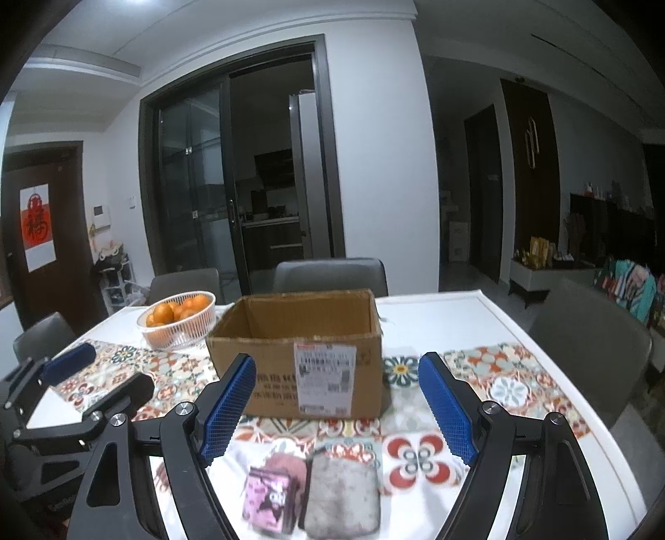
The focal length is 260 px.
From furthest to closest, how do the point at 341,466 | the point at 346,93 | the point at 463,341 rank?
the point at 346,93 > the point at 463,341 > the point at 341,466

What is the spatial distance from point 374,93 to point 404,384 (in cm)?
152.7

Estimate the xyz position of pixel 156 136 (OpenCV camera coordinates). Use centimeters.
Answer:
(-144.6, -120.9, 141.3)

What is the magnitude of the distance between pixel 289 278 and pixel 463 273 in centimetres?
279.4

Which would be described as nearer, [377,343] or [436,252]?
[377,343]

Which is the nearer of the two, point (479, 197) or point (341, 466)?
point (341, 466)

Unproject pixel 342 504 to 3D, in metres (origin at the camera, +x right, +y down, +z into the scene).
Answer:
(0.007, 0.223, 0.190)

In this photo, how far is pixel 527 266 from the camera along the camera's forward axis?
188.6 centimetres

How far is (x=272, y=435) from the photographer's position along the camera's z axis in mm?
320

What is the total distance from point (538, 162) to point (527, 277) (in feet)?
3.972

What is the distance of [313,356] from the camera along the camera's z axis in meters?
0.298

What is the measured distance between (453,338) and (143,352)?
30.84 inches

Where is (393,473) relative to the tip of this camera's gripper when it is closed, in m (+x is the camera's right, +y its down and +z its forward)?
(0.069, 0.193, 0.118)

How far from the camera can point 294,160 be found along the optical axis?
5.327ft

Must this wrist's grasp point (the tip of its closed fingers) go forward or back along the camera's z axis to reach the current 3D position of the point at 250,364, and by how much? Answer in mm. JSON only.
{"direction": "back", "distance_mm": 21}

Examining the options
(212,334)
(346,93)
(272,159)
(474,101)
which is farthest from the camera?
(272,159)

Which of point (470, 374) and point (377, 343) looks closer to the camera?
point (377, 343)

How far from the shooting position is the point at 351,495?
0.199m

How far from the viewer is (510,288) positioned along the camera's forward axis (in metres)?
2.221

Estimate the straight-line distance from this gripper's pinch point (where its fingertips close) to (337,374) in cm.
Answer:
19.1

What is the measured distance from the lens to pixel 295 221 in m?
3.366

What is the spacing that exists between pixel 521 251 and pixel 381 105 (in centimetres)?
190.2

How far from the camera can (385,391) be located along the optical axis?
0.392 metres

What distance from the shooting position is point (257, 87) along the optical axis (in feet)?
5.799

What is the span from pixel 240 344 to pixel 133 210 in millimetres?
2103

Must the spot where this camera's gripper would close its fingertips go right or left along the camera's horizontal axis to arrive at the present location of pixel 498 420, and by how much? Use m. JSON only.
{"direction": "right", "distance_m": 0.052}

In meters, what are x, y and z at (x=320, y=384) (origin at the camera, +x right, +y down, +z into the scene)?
(-0.021, 0.126, 0.314)
